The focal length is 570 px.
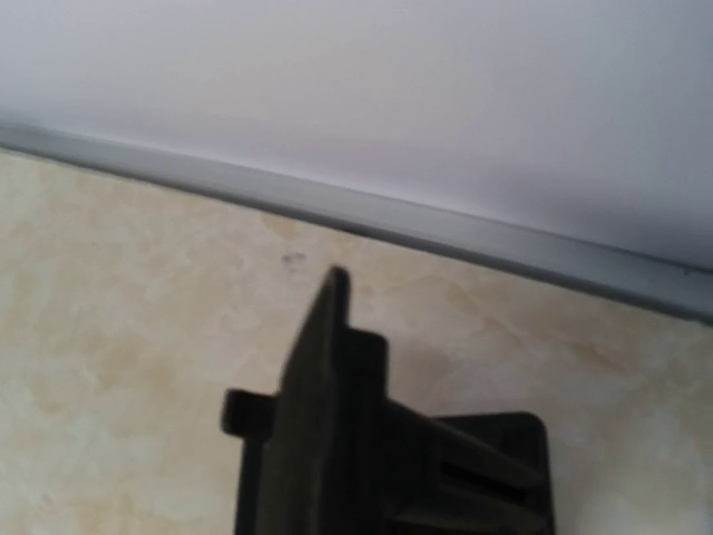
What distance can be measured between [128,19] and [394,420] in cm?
23.4

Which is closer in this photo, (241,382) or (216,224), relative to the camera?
(241,382)

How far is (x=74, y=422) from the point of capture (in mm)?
248

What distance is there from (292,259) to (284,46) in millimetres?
98

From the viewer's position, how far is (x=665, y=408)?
0.627ft

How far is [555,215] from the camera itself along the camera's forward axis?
0.768 feet

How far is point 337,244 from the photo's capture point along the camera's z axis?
26.7cm

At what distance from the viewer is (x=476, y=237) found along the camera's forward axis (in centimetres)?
25.4

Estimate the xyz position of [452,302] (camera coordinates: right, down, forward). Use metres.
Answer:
(0.043, 0.014, 0.236)

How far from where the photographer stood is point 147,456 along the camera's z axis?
0.231 m

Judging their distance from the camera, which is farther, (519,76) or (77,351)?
(77,351)

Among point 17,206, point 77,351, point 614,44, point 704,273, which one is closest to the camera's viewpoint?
point 614,44

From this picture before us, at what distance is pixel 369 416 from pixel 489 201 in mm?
172

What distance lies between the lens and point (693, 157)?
0.175m

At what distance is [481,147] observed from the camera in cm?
22.1

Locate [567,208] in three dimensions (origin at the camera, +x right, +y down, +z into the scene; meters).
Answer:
(0.090, -0.025, 0.227)

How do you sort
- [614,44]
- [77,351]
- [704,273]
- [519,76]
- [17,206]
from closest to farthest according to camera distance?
[614,44] < [519,76] < [704,273] < [77,351] < [17,206]

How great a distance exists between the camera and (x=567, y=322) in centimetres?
21.9

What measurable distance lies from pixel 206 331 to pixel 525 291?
0.143 m

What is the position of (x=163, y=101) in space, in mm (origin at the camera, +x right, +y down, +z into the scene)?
(-101, -90, 292)

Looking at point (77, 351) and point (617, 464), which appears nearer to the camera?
point (617, 464)

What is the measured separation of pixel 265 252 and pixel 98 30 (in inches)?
5.58

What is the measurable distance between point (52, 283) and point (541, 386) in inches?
10.31
